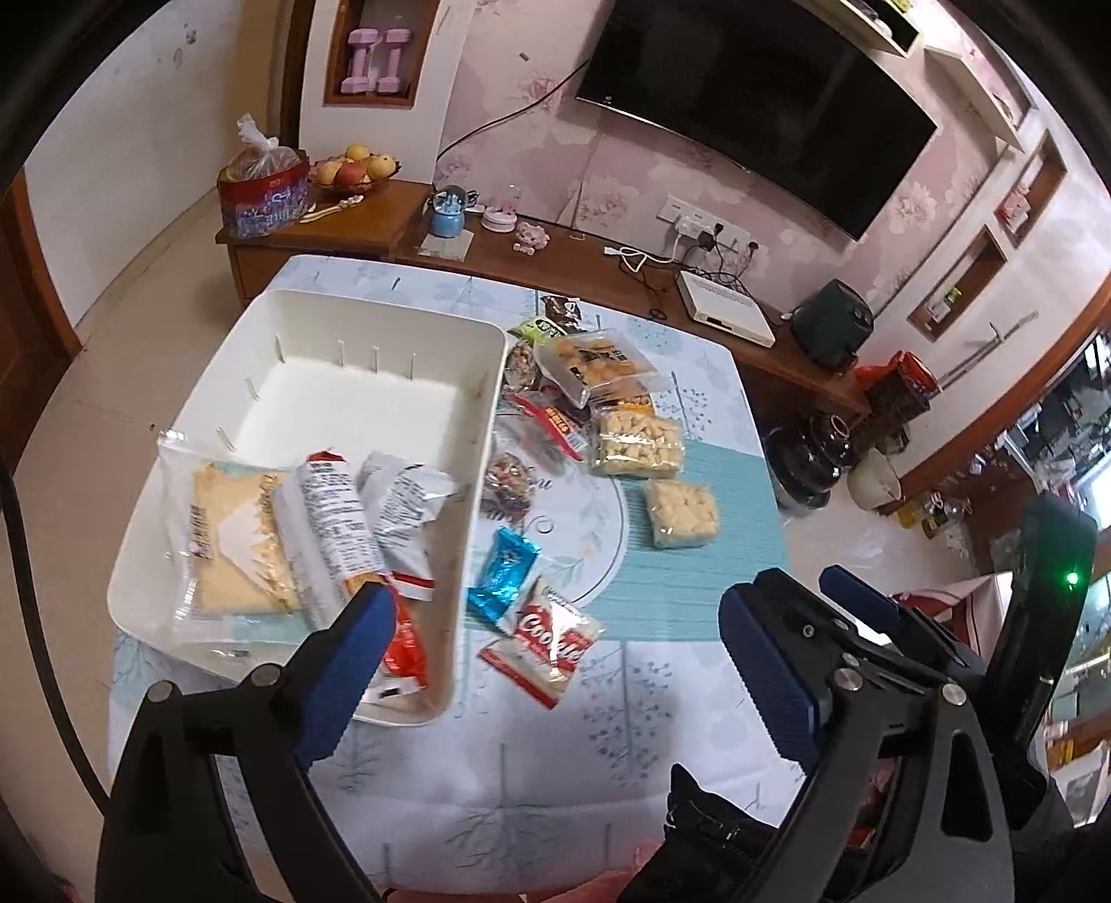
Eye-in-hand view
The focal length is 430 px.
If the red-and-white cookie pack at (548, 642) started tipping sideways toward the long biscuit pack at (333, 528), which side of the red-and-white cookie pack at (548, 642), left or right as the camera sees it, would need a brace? left
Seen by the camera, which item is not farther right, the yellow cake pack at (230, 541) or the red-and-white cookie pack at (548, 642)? the yellow cake pack
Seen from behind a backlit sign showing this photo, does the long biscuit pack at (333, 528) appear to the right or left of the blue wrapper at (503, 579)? right
